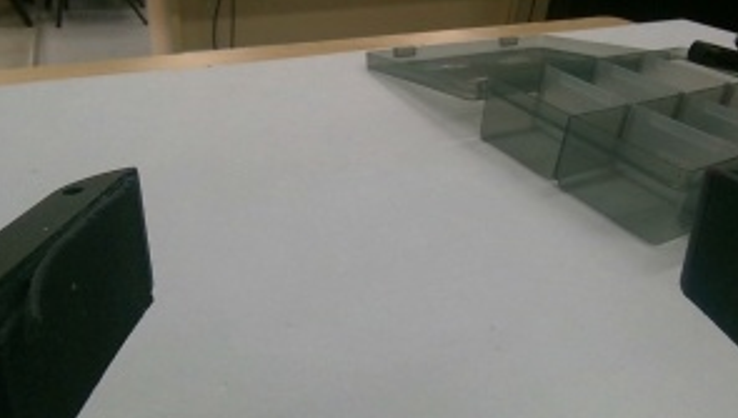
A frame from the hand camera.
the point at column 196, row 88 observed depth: 38 centimeters
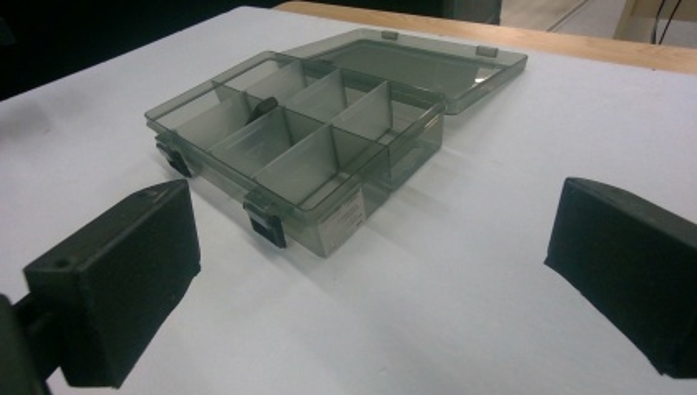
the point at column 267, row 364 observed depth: 17 centimeters
